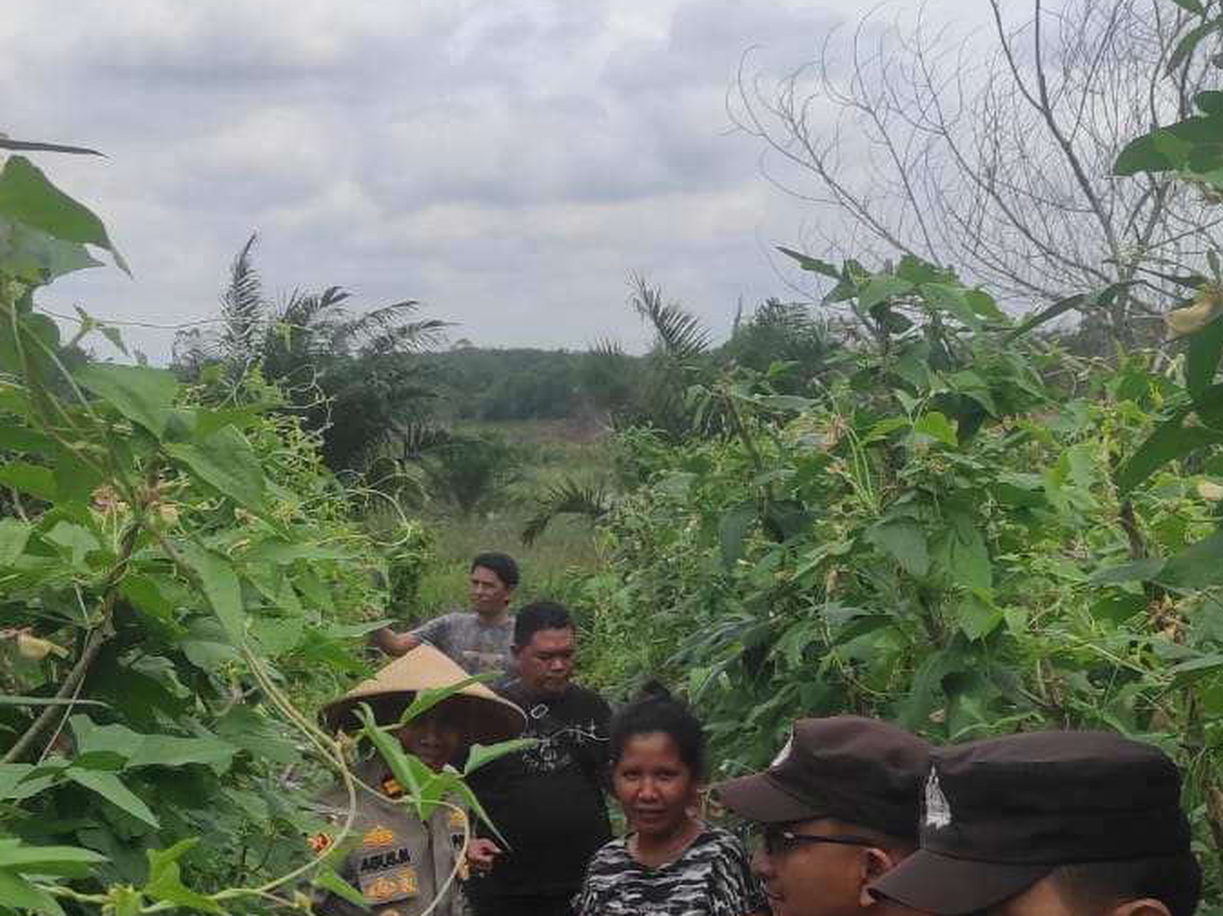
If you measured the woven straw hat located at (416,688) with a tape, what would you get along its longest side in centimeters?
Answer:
33
